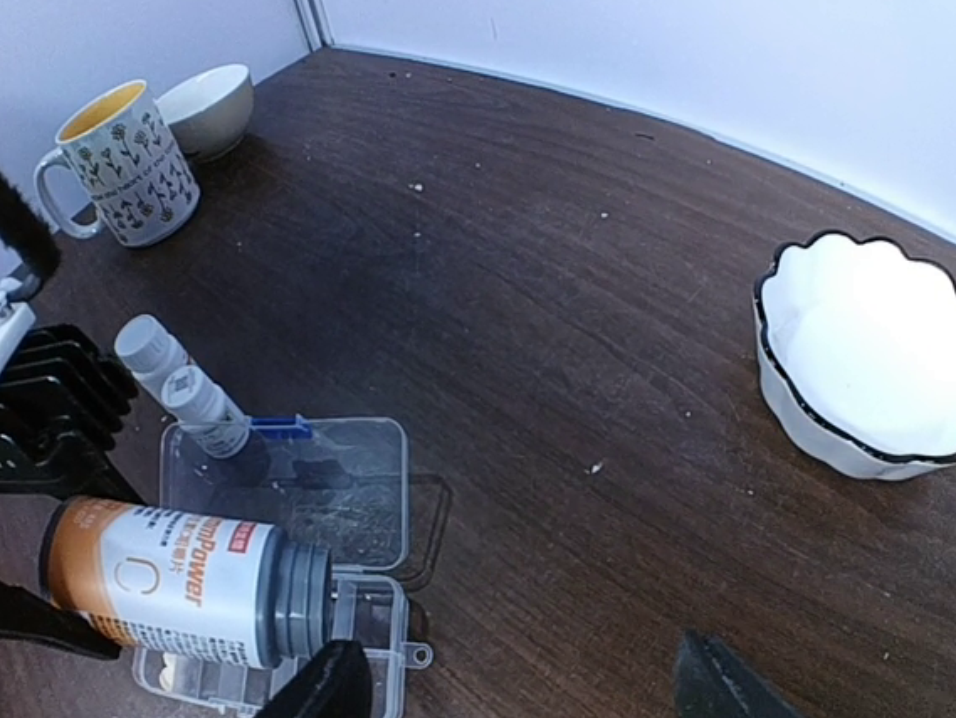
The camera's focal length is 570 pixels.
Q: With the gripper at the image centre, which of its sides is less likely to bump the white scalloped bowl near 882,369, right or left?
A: left
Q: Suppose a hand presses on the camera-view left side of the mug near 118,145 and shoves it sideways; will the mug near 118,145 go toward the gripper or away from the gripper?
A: toward the gripper
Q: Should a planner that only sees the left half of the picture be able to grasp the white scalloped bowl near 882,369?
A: no
